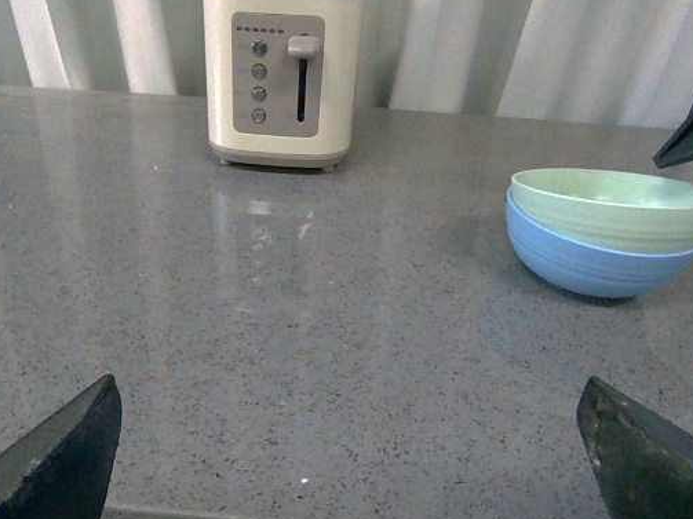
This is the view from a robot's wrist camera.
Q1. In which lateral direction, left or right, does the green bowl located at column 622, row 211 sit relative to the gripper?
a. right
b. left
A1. a.

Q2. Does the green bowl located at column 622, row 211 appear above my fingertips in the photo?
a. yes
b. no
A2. a.

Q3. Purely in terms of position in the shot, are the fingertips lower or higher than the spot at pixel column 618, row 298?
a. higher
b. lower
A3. b.

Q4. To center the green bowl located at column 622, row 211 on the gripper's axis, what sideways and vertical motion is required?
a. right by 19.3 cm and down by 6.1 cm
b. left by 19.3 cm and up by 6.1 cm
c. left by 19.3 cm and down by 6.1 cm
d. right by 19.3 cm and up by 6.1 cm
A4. a.

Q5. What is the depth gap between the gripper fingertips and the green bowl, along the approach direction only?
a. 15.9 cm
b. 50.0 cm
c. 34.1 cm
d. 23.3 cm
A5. d.

